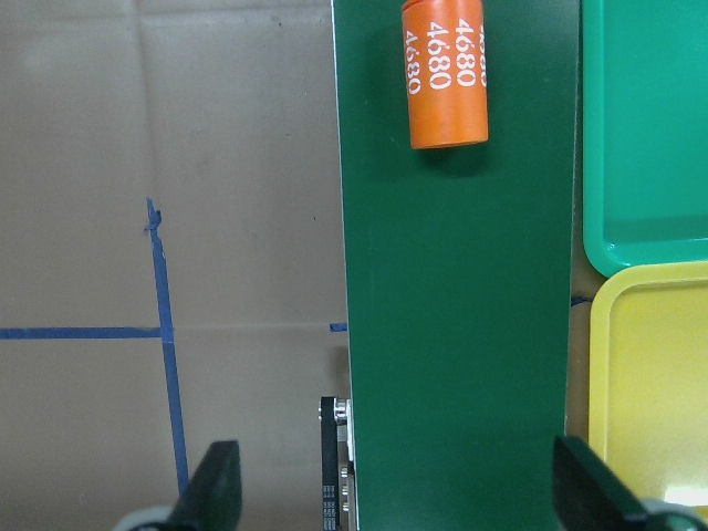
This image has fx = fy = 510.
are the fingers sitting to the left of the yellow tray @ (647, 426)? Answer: yes
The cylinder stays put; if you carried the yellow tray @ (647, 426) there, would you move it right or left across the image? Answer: left
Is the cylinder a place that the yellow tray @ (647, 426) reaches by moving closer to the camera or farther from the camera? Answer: closer
